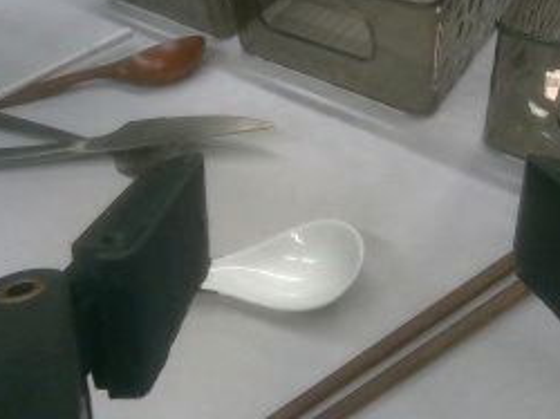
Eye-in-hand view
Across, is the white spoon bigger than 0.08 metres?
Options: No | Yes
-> No
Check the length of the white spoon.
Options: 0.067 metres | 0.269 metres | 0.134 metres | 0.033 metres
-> 0.067 metres
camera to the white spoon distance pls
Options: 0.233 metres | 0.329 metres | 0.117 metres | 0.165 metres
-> 0.233 metres
